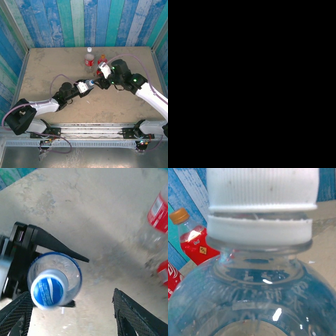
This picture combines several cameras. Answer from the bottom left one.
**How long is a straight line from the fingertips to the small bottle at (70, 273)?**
5.2 cm

